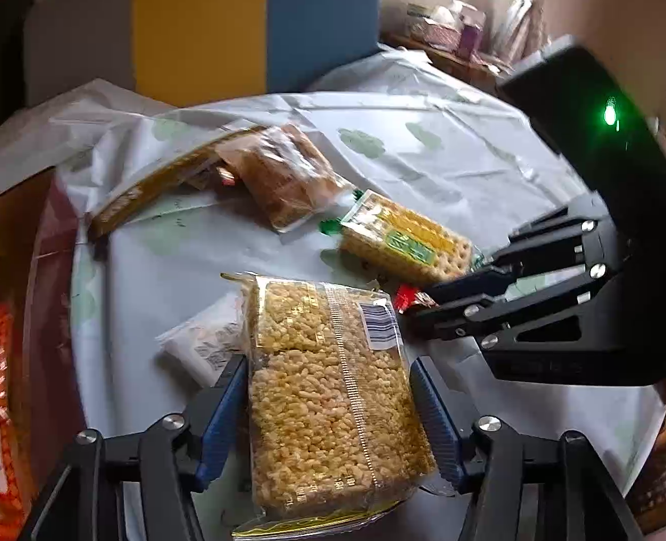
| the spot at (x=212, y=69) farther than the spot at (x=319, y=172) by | 18.3 in |
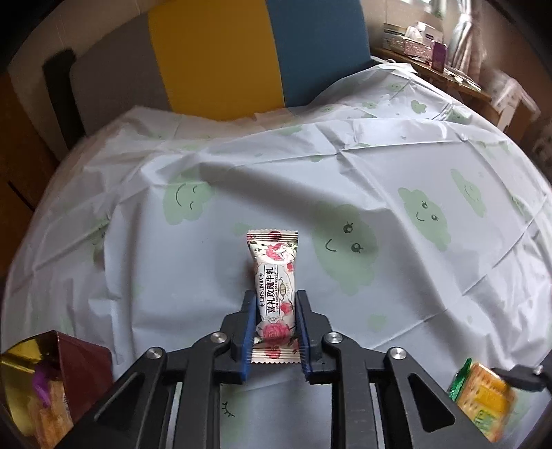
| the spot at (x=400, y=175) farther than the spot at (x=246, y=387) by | 2.9 in |
